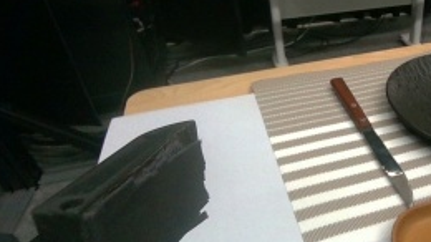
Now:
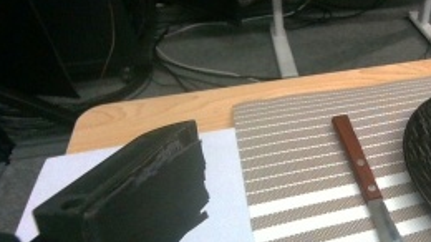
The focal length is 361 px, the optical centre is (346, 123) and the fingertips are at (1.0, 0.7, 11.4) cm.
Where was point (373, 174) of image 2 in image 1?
[364, 112]
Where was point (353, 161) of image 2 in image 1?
[348, 105]
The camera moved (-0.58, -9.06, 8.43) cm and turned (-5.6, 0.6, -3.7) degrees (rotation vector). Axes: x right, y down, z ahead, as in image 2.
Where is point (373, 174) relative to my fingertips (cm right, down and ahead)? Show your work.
In image 1: (364, 112)
Lens distortion: small
Corrected for the turn = (364, 112) rotated by (5.6, -0.6, 3.7) degrees = (362, 78)
Disparity in y = 78 - 174 = -96 px
Pixels from centre = 78 - 123 = -45 px
Depth = (focal length * move down - pixels from centre * move ahead) / disparity = (361 * (-9.06) - (-45) * 8.43) / (-96) = (-3270.66 - (-379.35)) / (-96) = -2891.31 / (-96) = 30.1 cm
Right of the camera = (x - centre x) * depth / focal length = (373 - 346) * 30.1 / 361 = 2.3 cm
Down from the camera = (y - centre y) * depth / focal length = (174 - 123) * 30.1 / 361 = 4.3 cm
From the fingertips = (right, down, depth) - fingertips = (2.3, 4.3, 30.1) - (1.0, 0.7, 11.4) = (1.3, 3.6, 18.7) cm
Between the fingers? no
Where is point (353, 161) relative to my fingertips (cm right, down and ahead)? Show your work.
In image 1: (348, 105)
Lens distortion: small
Corrected for the turn = (348, 105) rotated by (5.6, -0.6, 3.7) degrees = (347, 69)
Disparity in y = 69 - 161 = -92 px
Pixels from centre = 69 - 123 = -54 px
Depth = (focal length * move down - pixels from centre * move ahead) / disparity = (361 * (-9.06) - (-54) * 8.43) / (-92) = (-3270.66 - (-455.22)) / (-92) = -2815.44 / (-92) = 30.6 cm
Right of the camera = (x - centre x) * depth / focal length = (353 - 346) * 30.6 / 361 = 0.6 cm
Down from the camera = (y - centre y) * depth / focal length = (161 - 123) * 30.6 / 361 = 3.2 cm
From the fingertips = (right, down, depth) - fingertips = (0.6, 3.2, 30.6) - (1.0, 0.7, 11.4) = (-0.4, 2.5, 19.2) cm
Between the fingers? no
